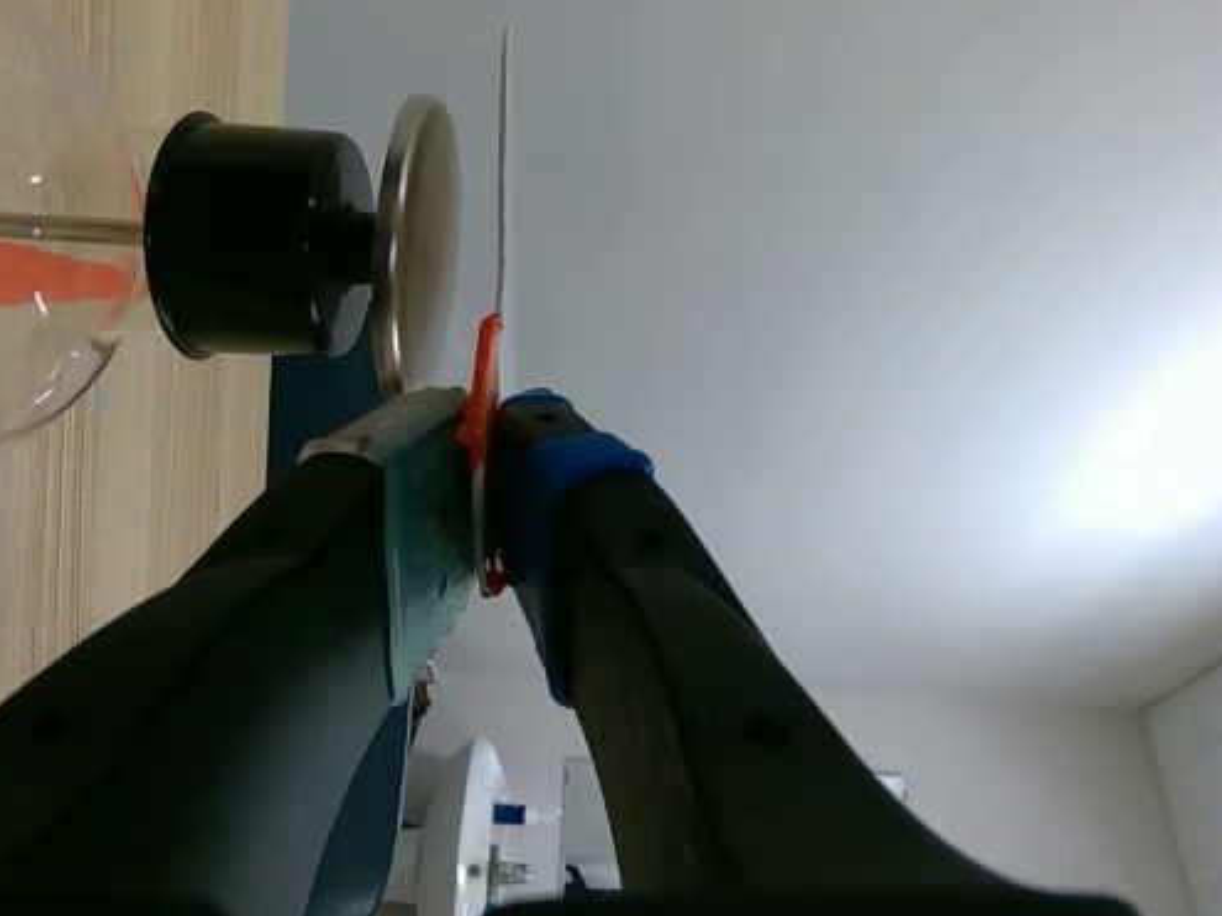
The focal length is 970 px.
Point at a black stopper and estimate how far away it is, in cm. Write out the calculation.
Location: (255, 211)
Opposite edges: (259, 127), (259, 354)
Span in pixels = 354 - 127 = 227 px
Real span ≈ 3.6 cm
Distance from the camera = focal length · real span / span in pixels = 970 · 3.6 / 227 = 15.4 cm
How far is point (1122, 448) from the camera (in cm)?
162.7
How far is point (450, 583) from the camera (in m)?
0.119
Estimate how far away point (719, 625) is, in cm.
7.9
